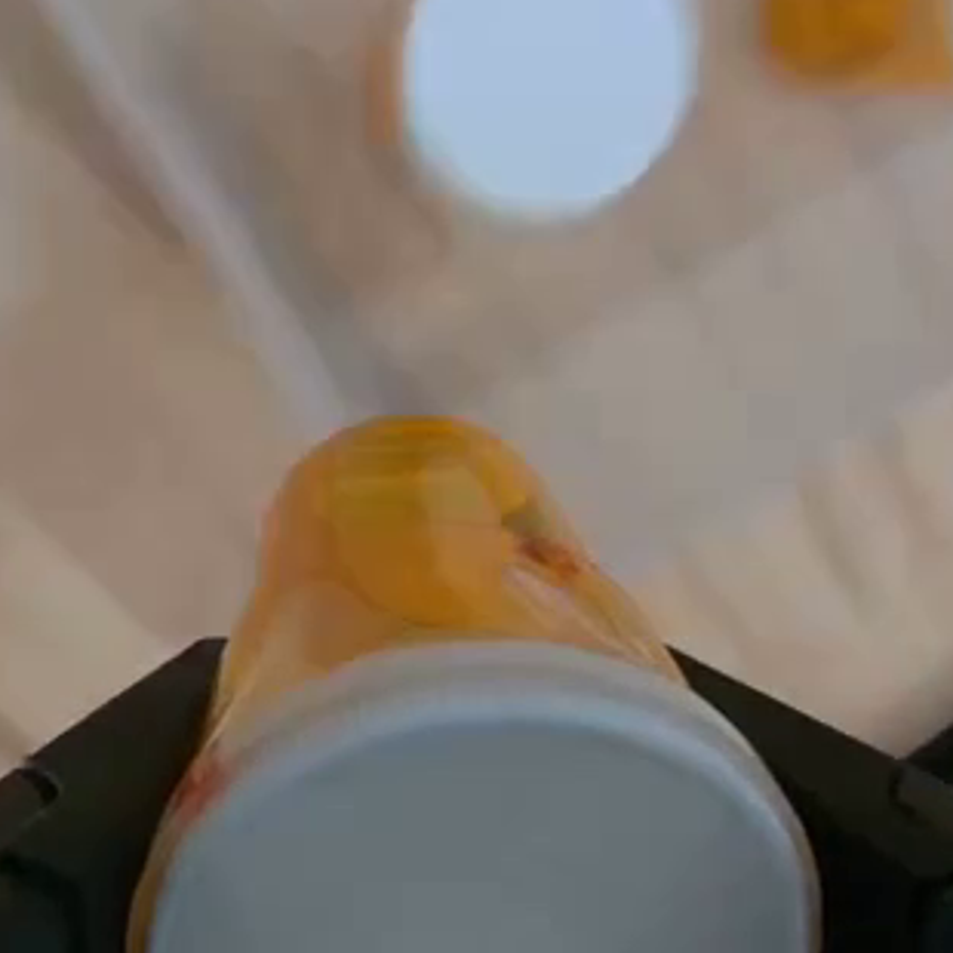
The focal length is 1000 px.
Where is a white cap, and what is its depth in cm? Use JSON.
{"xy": [487, 871], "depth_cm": 6.3}
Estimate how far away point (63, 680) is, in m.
0.25
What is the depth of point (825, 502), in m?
0.26
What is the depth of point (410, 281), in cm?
22.9
